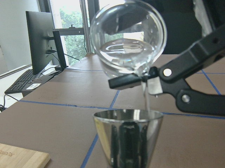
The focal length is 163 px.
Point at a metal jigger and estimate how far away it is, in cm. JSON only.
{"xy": [128, 138], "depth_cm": 18.5}
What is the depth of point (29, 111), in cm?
60.7
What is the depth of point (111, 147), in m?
0.192
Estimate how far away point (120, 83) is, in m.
0.196
